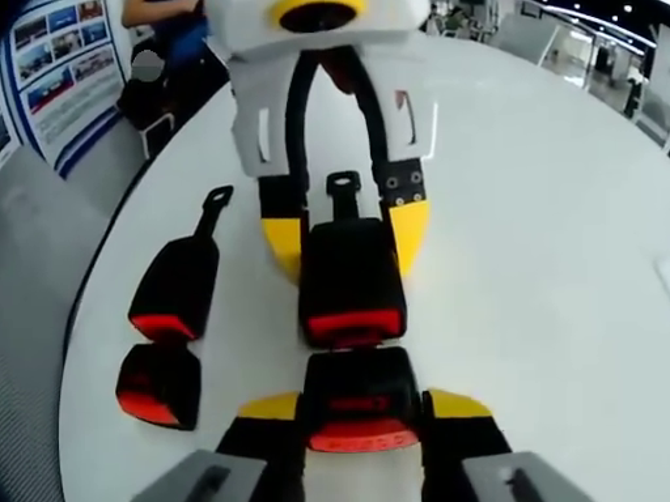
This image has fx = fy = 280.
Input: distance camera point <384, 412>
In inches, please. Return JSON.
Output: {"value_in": 3.6}
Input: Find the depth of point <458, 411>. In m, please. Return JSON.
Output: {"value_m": 0.078}
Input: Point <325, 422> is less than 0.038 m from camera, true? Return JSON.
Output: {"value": false}
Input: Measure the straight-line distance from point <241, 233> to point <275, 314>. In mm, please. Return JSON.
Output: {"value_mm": 81}
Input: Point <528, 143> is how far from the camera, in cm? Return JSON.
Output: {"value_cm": 26.1}
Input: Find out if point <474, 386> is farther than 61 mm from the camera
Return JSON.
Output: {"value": true}
